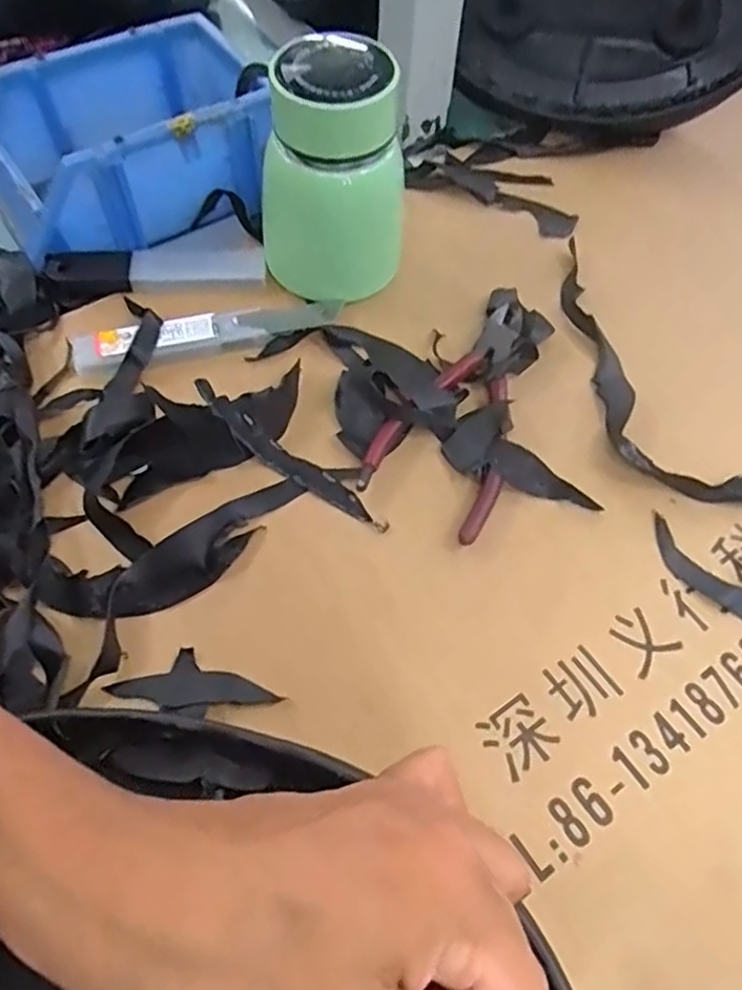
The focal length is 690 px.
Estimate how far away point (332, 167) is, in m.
0.340
